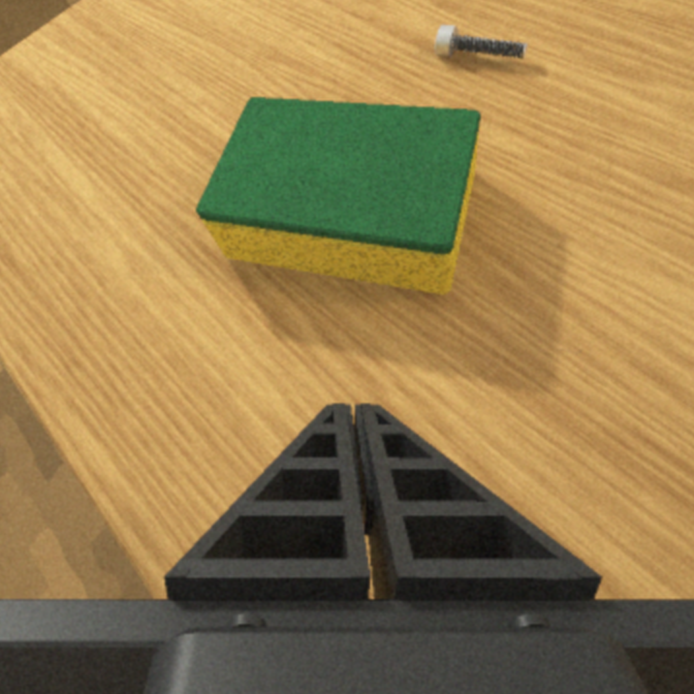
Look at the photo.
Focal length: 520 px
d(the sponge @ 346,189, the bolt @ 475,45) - 129 mm
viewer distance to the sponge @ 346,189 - 198 mm
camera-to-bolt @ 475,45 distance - 256 mm
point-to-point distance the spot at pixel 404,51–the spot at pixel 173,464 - 243 mm
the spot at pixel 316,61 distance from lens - 283 mm
